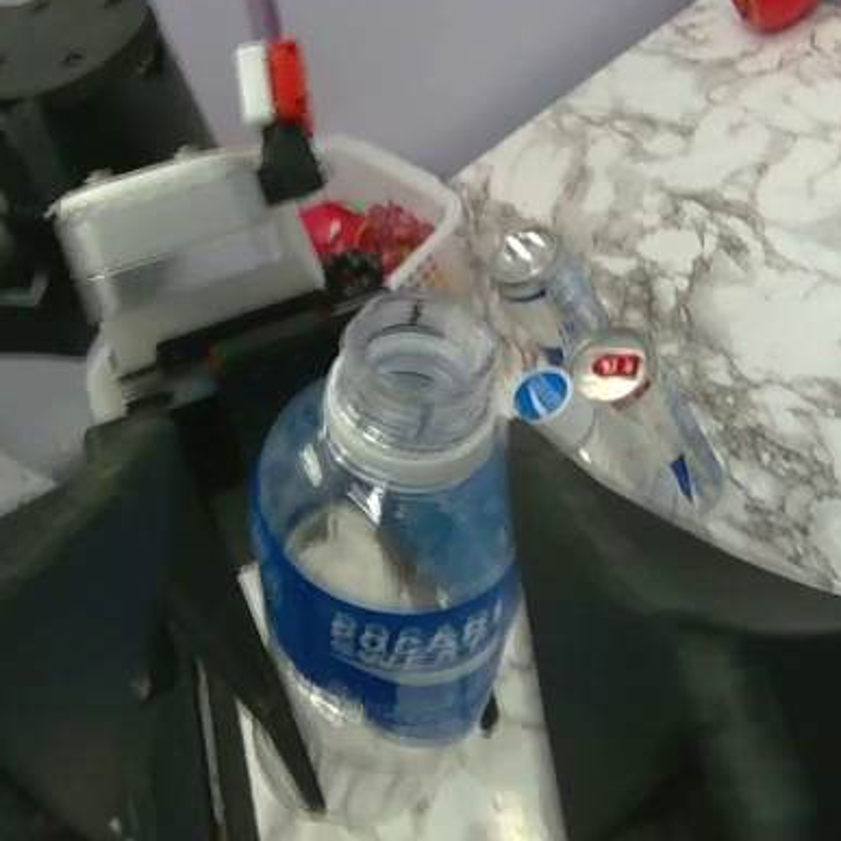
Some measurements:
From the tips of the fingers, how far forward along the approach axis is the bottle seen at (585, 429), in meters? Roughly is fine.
Around 0.12m
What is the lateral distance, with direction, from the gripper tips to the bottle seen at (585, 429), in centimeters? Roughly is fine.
Right: 10cm
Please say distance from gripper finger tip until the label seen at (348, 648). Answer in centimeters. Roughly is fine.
Around 6cm
